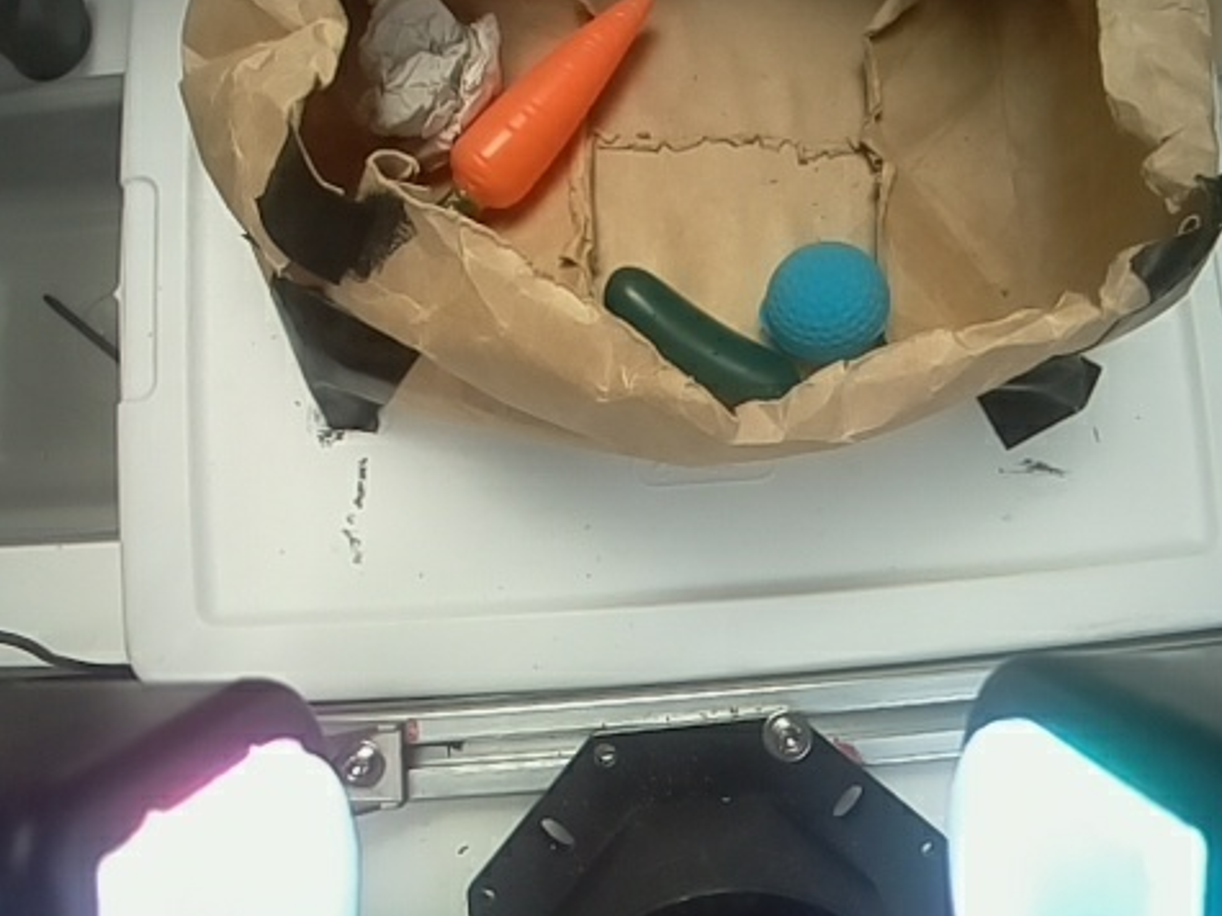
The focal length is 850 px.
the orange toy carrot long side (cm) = 9.4
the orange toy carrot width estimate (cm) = 2.3
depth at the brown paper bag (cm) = 29.2
